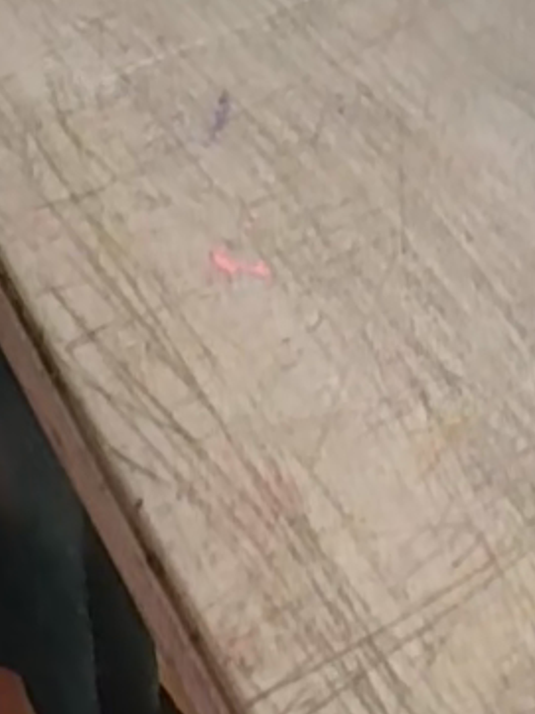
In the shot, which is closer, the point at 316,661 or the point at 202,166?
the point at 316,661

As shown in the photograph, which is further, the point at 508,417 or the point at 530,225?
the point at 530,225

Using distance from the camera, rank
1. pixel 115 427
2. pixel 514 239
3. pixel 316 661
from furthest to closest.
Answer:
pixel 514 239, pixel 115 427, pixel 316 661

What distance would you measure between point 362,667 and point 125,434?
0.071 meters

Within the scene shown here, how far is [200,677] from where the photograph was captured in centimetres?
23.2

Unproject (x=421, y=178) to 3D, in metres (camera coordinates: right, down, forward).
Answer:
(0.039, -0.045, 0.281)

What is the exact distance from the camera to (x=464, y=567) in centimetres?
23.2

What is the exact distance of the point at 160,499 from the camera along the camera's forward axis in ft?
0.782

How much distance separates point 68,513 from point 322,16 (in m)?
0.210

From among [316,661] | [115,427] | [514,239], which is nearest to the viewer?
[316,661]

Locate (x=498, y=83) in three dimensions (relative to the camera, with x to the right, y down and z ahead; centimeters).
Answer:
(6.2, -7.3, 29.9)

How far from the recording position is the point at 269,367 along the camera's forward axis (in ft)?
0.830

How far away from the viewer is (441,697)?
0.220 meters

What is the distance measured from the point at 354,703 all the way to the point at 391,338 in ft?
0.271

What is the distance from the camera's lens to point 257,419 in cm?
24.7

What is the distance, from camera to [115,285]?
262 mm

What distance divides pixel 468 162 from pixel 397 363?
6.3cm

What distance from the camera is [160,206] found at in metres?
0.273

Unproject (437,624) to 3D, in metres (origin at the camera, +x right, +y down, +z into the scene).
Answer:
(0.034, 0.054, 0.227)

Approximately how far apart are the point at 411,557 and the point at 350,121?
0.386ft

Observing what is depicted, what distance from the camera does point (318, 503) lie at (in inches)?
9.37

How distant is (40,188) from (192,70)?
0.055 m
